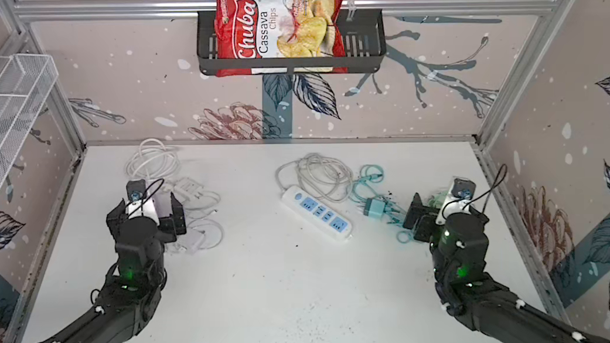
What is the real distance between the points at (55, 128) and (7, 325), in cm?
53.3
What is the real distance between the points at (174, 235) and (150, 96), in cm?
52.4
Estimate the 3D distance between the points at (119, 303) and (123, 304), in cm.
0.7
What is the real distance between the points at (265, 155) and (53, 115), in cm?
59.7
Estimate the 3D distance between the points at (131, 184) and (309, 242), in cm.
47.9
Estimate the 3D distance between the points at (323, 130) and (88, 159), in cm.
68.9
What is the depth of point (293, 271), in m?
0.97
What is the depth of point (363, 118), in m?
1.25
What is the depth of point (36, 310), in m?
0.92
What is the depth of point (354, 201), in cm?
110.9
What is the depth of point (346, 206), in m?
1.10
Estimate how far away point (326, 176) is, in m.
1.14
